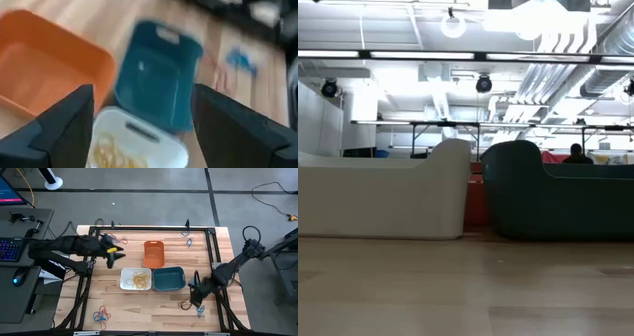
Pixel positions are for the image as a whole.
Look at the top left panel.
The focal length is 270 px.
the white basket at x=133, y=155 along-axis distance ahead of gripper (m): 0.255
